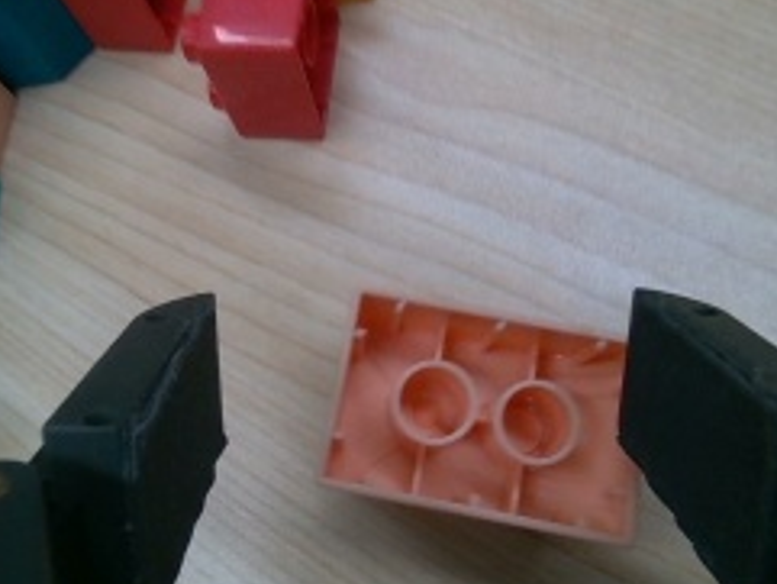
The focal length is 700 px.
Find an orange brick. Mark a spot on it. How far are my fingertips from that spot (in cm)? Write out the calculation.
Where the fingertips would meet: at (418, 332), depth ~ 11.2 cm
Orange brick: at (481, 417), depth ~ 11.1 cm
Ahead = object depth - fingertip depth = 11.1 - 11.2 = -0.1 cm
Right of the fingertips ~ 1.0 cm
Down from the fingertips ~ 1.3 cm
Straight-line distance = sqrt(ahead**2 + right**2 + down**2) = sqrt((-0.1)**2 + 1.0**2 + 1.3**2) = 1.6 cm
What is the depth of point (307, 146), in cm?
15.1
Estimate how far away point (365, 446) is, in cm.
11.3
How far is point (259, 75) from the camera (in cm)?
13.1
